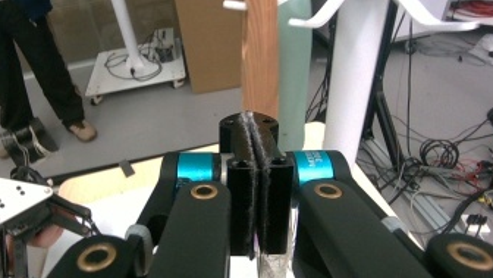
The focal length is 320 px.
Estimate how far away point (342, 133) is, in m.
0.173
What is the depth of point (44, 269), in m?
0.508
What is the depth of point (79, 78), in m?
2.393
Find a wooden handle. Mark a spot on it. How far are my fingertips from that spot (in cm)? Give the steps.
Where the fingertips would meet: pixel (238, 145), depth ≈ 11.2 cm
Wooden handle: pixel (261, 50), depth ≈ 14.3 cm
Forward = object depth − fingertip depth = 14.3 − 11.2 = 3.1 cm
Right of the fingertips ≈ 1.3 cm
Down from the fingertips ≈ -4.1 cm
Straight-line distance = √(forward² + right² + down²) = √(3.1² + 1.3² + (-4.1)²) = 5.3 cm
